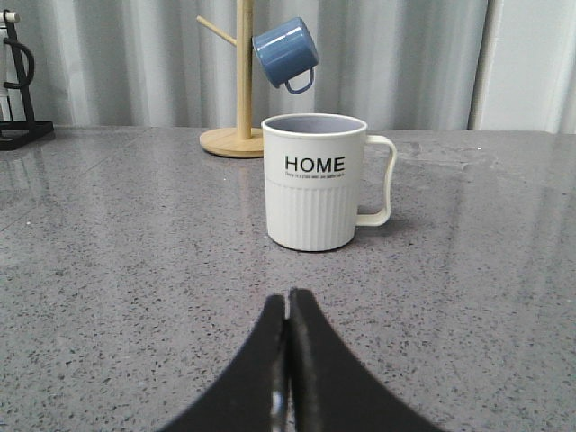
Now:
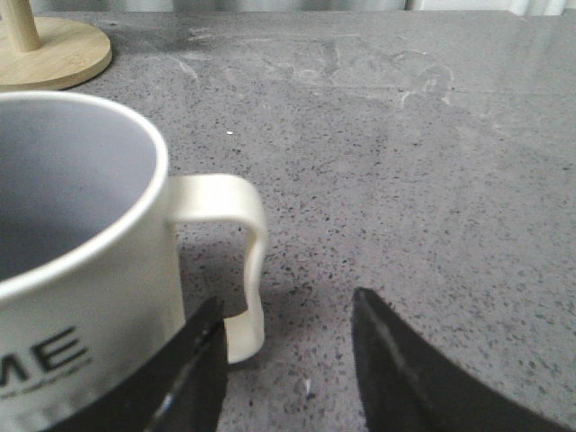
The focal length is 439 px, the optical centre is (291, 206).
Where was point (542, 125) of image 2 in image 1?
[554, 178]
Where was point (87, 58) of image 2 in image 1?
hidden
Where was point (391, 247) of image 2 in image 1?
[452, 212]
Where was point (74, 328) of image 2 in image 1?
[344, 157]
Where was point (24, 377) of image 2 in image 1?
[330, 170]
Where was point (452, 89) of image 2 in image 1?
[496, 163]
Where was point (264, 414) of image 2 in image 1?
[390, 246]
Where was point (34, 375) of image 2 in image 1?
[332, 171]
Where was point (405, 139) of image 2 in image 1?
[463, 179]
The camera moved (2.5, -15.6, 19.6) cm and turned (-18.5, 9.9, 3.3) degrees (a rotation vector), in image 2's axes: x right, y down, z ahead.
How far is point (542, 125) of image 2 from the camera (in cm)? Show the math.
Match in image 1: (554, 178)
Lens distortion: small
With the camera's turn undone = (554, 178) rotated by (18.5, -9.9, -3.3) degrees = (469, 23)
Shift in y = 23 - 125 = -102 px
Pixels from centre = 23 - 206 = -183 px
Depth = (focal length · move down - pixels from centre · move ahead) / shift = (439 · (-15.6) - (-183) · 19.6) / (-102) = (-6848.4 - (-3586.8)) / (-102) = -3261.6 / (-102) = 32.0 cm
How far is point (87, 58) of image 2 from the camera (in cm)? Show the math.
Match in image 1: hidden, so can't triangulate
Depth ≈ 34.3 cm
